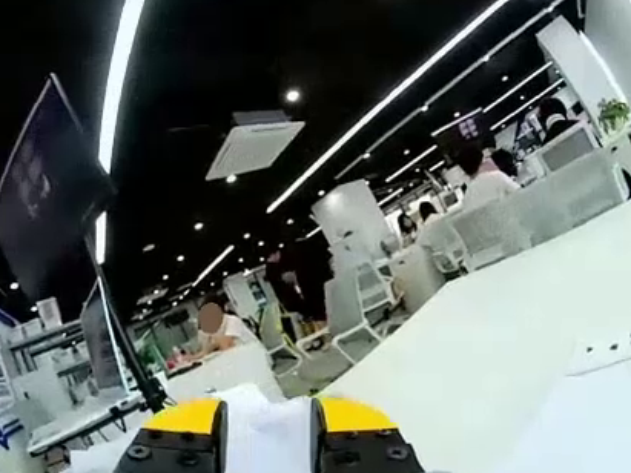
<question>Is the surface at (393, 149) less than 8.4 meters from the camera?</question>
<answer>yes</answer>
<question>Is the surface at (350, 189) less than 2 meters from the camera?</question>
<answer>no</answer>
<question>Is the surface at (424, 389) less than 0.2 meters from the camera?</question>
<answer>no</answer>
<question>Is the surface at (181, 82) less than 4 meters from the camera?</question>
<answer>yes</answer>
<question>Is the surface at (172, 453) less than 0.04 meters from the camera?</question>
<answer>no</answer>
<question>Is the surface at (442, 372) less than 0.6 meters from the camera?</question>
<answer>yes</answer>
